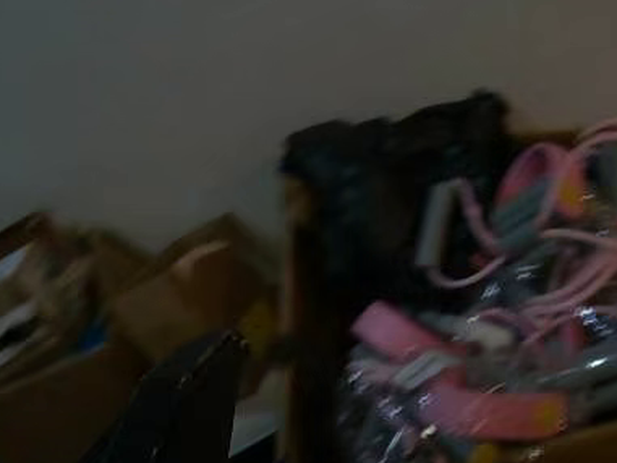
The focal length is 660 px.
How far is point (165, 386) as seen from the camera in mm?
87

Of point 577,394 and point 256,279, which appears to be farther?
point 256,279

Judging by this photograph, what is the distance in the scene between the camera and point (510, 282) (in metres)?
0.66

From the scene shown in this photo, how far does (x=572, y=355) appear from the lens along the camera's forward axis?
0.59 m

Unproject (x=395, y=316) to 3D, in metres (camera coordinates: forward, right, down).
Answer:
(0.663, 0.089, 0.086)

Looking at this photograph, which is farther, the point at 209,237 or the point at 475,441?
the point at 209,237

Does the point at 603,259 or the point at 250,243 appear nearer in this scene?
the point at 603,259

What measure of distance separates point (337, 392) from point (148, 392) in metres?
0.57

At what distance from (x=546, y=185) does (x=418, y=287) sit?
17.6cm

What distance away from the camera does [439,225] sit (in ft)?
2.33

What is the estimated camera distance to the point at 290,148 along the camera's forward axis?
2.613ft

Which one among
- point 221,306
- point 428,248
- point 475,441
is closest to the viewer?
point 475,441

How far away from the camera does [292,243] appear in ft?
2.65

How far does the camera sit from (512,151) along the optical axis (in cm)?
78.2

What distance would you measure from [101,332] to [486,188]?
554 millimetres

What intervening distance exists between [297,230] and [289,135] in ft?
0.48

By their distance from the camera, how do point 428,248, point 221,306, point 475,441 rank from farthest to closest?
point 221,306
point 428,248
point 475,441

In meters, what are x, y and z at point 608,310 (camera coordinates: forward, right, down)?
(0.593, 0.284, 0.074)

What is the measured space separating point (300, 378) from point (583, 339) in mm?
292

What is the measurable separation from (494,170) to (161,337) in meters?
0.49

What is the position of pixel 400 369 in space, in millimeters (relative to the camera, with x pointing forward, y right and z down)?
(594, 84, 127)

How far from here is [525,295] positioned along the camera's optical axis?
25.42 inches

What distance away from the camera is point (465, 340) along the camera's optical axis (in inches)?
25.41
